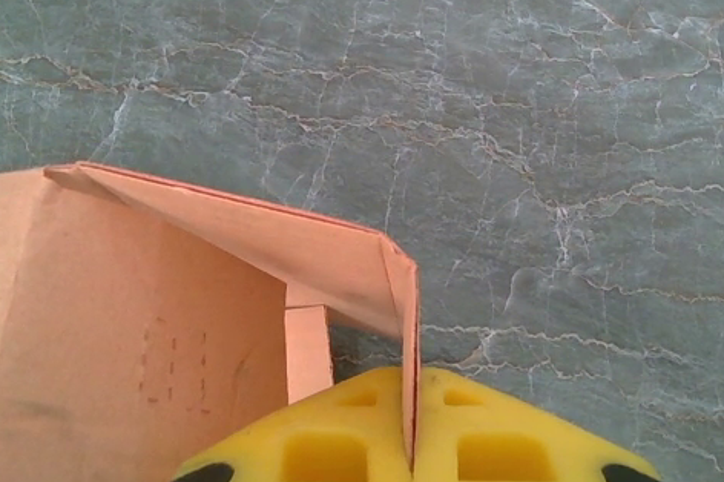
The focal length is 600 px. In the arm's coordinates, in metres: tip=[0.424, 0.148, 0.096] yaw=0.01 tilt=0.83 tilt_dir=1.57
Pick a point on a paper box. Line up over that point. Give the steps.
Paper box: pixel (118, 316)
Spot straight below the gripper: (416, 405)
Offset right in the image ≈ -0.043 m
Offset up in the image ≈ 0.011 m
Image right, in the arm's axes = (cos(yaw), sin(yaw)) = (cos(0.01), sin(0.01)) = (1.000, 0.010)
Image up, in the arm's axes = (-sin(yaw), cos(yaw)) = (-0.010, 1.000)
Move = offset right × image right + offset up × image up = -0.043 × (1.000, 0.010) + 0.011 × (-0.010, 1.000) = (-0.043, 0.011) m
Target = tip + move = (0.424, 0.148) + (-0.043, 0.011) = (0.381, 0.159) m
Distance to move = √((-0.043)² + 0.011²) = 0.044 m
Lined up to begin with (within 0.02 m)? 0.044 ≥ 0.02, so no
